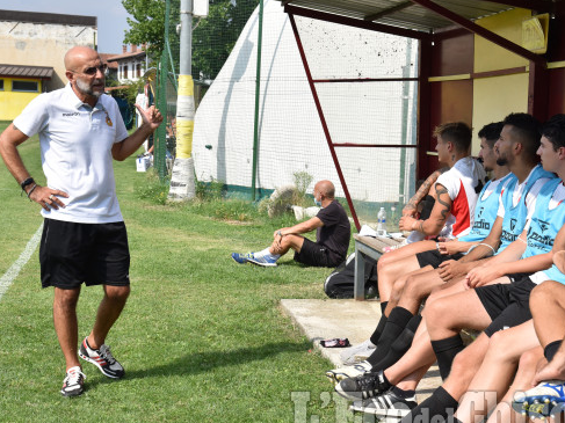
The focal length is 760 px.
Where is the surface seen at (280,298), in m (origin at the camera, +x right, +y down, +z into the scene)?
(-0.02, 0.78, 6.87)

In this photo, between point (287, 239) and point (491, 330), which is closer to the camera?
point (491, 330)

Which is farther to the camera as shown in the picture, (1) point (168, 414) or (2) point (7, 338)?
(2) point (7, 338)

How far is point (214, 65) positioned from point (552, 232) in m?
12.0

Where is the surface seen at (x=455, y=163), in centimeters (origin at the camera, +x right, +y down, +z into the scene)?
(126, -35, 551)

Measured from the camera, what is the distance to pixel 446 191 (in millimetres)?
5330

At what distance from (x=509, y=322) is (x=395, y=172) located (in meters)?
6.86

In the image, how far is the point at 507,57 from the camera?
6894 millimetres

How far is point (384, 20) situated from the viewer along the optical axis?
8.14m

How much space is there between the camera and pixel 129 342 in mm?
5466

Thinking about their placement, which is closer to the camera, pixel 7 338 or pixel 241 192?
pixel 7 338

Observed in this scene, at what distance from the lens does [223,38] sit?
14.8 metres

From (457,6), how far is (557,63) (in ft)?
4.42

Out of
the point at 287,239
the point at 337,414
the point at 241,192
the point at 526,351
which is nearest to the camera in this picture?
the point at 526,351

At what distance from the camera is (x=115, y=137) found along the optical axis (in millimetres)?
4771

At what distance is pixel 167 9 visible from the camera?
15.4 metres

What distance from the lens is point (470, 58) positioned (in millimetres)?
7567

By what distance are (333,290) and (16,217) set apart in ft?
22.2

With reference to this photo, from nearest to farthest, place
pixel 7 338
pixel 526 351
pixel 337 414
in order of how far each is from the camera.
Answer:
pixel 526 351 → pixel 337 414 → pixel 7 338

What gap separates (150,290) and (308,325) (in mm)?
1963

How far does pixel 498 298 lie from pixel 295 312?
2.69 metres

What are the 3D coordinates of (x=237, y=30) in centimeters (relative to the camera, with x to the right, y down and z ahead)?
(-87, -346, 1455)

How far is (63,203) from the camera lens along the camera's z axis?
447cm
